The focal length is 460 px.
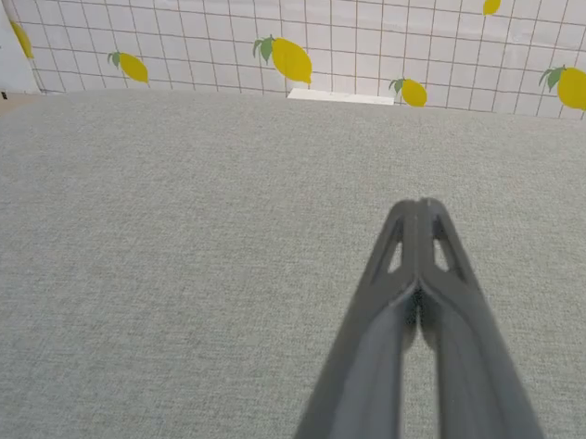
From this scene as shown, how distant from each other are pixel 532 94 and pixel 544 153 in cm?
61.7

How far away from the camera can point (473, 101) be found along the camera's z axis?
2.918ft

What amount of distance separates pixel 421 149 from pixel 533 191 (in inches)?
3.85

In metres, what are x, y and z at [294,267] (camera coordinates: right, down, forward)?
(0.002, 0.027, 0.272)

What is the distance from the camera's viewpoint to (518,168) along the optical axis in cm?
32.5

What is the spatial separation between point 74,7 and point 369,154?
0.893 metres

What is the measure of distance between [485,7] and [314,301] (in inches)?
30.13

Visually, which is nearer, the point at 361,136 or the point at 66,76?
the point at 361,136

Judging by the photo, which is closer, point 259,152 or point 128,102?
point 259,152

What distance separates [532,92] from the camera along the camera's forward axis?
2.770 ft

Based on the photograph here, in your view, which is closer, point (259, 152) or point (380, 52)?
point (259, 152)

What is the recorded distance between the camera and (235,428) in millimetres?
209

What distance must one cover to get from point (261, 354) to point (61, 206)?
0.189 meters

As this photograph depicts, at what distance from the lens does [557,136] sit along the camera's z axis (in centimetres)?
36.5

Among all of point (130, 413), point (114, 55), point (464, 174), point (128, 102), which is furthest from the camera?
point (114, 55)

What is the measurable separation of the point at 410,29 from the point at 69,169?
2.254 ft

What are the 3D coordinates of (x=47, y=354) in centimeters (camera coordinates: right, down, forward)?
(-11.4, 6.3, 25.0)

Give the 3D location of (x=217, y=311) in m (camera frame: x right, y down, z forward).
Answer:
(-0.037, 0.047, 0.256)

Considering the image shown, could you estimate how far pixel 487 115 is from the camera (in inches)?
16.41

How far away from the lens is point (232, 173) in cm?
35.1

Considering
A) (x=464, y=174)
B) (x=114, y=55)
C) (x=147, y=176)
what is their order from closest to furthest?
(x=464, y=174) → (x=147, y=176) → (x=114, y=55)

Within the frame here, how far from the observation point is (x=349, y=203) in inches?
12.21

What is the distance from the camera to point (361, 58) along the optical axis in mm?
902
